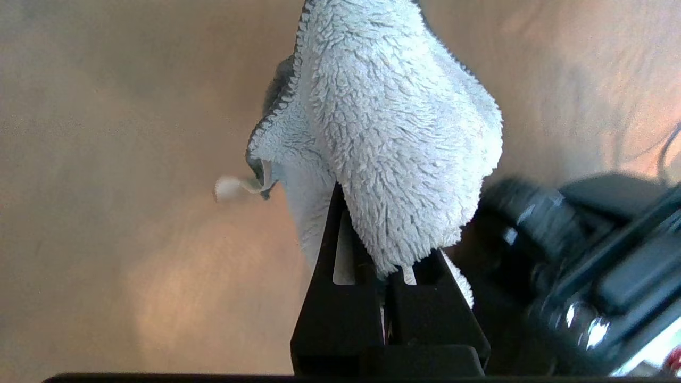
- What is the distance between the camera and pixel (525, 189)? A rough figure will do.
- Estimated at 40 cm.
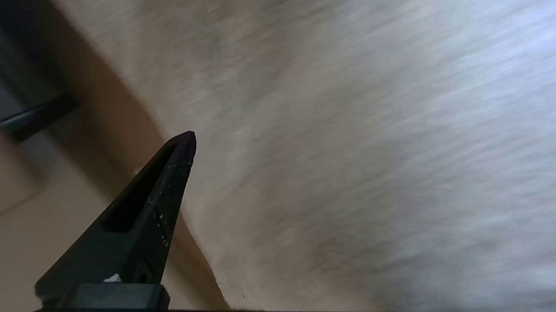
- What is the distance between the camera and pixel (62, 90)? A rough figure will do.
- Estimated at 65 cm.
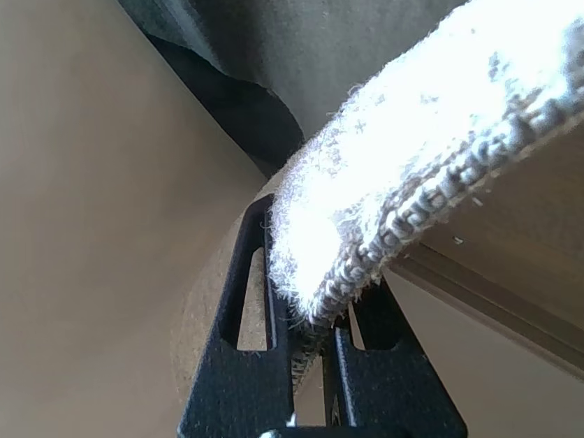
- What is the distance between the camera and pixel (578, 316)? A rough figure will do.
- Estimated at 63 cm.
